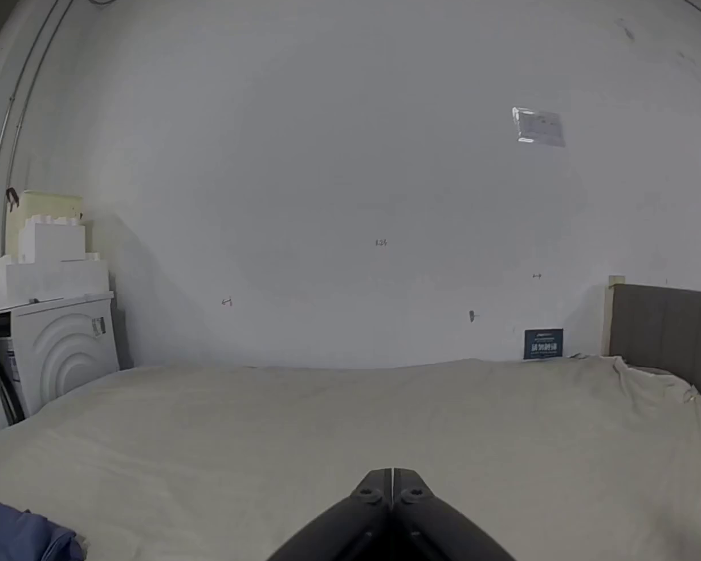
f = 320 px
Could you estimate how far the beige bed at x=316, y=426 is from the camera? Answer in millimetres.
It's roughly 667mm from the lens.
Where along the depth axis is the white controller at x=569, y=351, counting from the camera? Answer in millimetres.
I can't see the white controller here.
